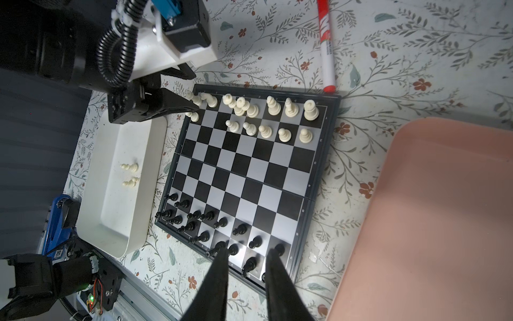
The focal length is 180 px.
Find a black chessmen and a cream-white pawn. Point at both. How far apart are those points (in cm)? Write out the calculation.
Black chessmen: at (255, 243), depth ≈ 22.4 cm
Cream-white pawn: at (310, 108), depth ≈ 20.8 cm
Gap across the image ≈ 16.5 cm
Depth gap = 22.4 - 20.8 = 1.6 cm
Total distance = √(gap across the image² + depth gap²) = √(16.5² + 1.6²) = 16.6 cm
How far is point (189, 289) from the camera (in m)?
0.29
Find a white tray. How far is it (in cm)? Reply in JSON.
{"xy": [113, 222], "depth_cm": 40.5}
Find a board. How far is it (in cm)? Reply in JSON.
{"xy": [252, 178], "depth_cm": 25.4}
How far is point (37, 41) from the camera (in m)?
0.13
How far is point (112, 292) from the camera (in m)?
0.36
